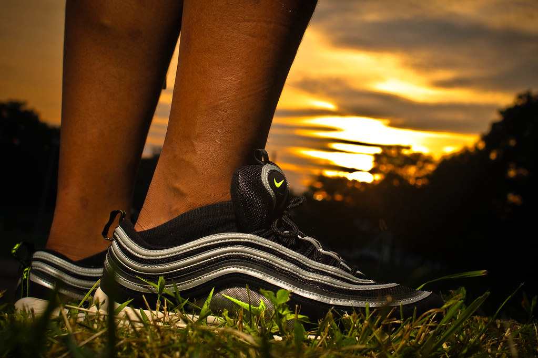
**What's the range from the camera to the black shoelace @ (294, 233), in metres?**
About 0.451 m

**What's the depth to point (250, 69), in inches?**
About 17.5 in

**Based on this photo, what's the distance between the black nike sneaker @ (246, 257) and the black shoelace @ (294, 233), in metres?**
About 0.048 m

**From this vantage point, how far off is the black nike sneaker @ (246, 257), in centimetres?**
About 43.1 cm

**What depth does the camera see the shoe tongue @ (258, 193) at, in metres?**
About 0.441 m

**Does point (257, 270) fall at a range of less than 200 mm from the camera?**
Nope

